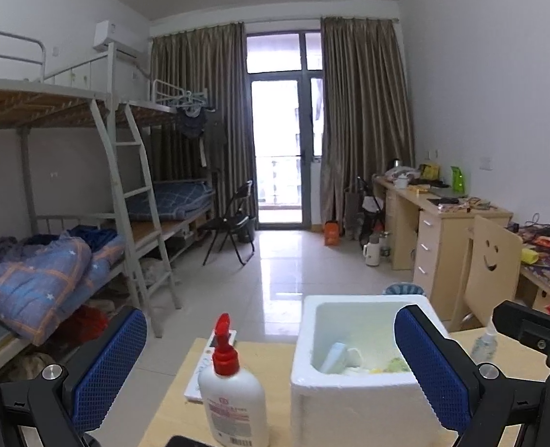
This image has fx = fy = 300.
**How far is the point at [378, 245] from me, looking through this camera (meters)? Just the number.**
2.57

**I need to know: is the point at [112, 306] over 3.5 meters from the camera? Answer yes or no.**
No

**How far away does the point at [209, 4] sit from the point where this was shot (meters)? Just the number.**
3.06

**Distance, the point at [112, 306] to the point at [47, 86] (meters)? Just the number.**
1.42

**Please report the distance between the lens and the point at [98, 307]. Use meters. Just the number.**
1.68

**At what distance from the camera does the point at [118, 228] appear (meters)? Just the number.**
1.62

